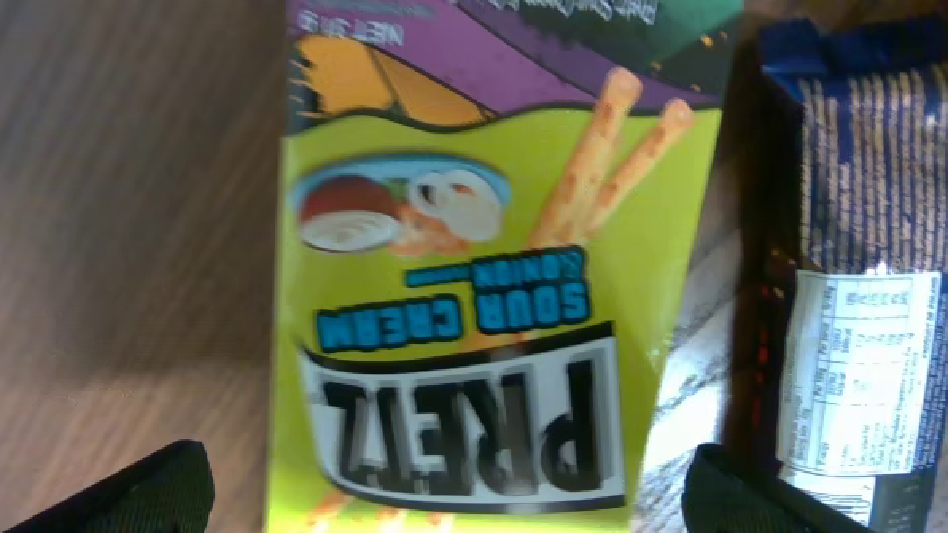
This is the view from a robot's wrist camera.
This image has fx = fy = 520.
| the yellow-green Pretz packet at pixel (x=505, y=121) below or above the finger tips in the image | Above. |
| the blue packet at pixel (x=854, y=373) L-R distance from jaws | Right 8.1 centimeters. |
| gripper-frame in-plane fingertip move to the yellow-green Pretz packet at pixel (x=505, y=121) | Right 1.2 centimeters, up 5.8 centimeters. |
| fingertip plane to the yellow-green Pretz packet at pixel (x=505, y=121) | 2.5 centimeters. |
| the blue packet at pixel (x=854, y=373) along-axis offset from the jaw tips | 1.2 centimeters. |
